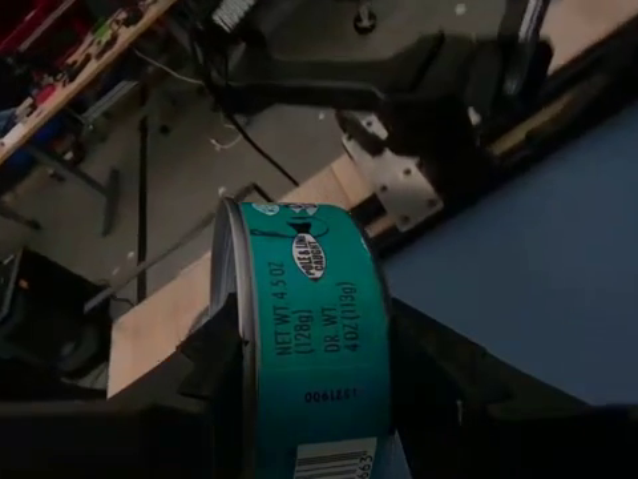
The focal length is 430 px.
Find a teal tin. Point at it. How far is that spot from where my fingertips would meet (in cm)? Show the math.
Where the fingertips would meet: pixel (329, 318), depth ≈ 11.0 cm
Teal tin: pixel (294, 264), depth ≈ 9.2 cm
Ahead = object depth − fingertip depth = 9.2 − 11.0 = -1.8 cm
Right of the fingertips ≈ -0.9 cm
Down from the fingertips ≈ -1.5 cm
Straight-line distance = √(ahead² + right² + down²) = √((-1.8)² + (-0.9)² + (-1.5)²) = 2.5 cm
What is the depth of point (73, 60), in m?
2.472
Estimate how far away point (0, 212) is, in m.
3.445
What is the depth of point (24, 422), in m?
0.035
